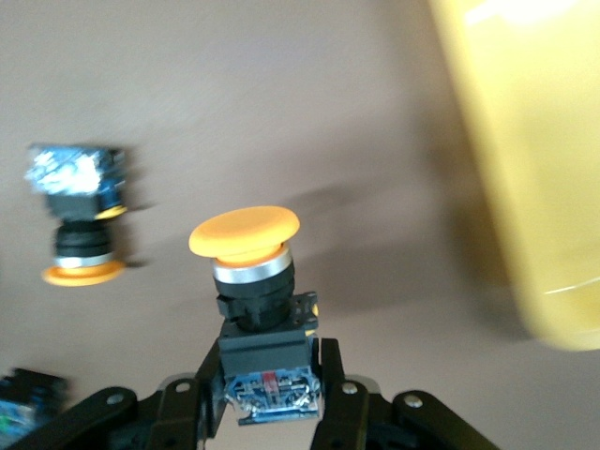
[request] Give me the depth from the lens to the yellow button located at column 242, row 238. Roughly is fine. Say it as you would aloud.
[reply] twelve centimetres
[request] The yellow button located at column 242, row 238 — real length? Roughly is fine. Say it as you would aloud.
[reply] four centimetres
